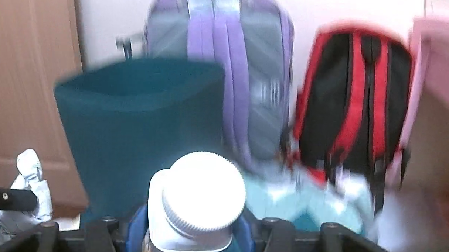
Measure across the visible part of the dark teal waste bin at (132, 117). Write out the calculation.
Physical span ≈ 23.6 cm
Opposite edges: (72, 153), (222, 107)
Apparent span = √((222 - 72)² + (153 - 107)²) = 157 px
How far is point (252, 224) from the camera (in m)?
0.101
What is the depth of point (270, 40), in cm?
48.7
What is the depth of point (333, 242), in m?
0.074
